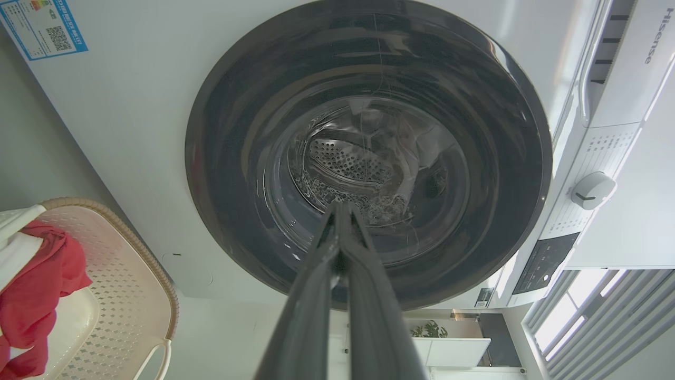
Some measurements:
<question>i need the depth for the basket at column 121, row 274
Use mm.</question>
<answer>Approximately 392 mm</answer>
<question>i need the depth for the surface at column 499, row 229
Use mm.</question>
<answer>Approximately 357 mm</answer>
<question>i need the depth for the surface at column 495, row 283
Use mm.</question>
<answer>Approximately 502 mm</answer>
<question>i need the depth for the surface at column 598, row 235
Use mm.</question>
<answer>Approximately 446 mm</answer>
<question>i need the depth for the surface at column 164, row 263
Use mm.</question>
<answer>Approximately 517 mm</answer>
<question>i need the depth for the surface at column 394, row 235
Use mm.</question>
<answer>Approximately 457 mm</answer>
